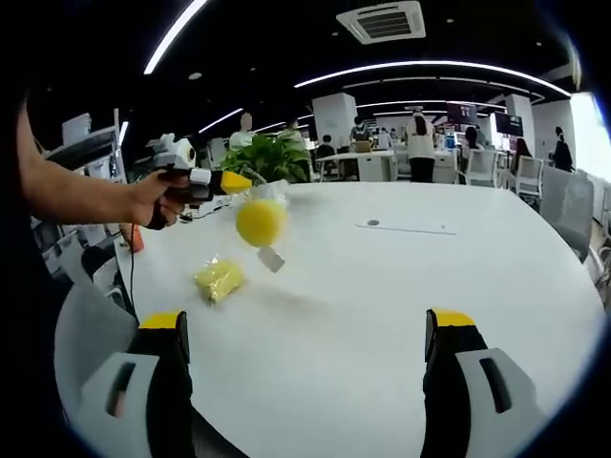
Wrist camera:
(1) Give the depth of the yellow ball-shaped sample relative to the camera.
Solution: about 280 mm
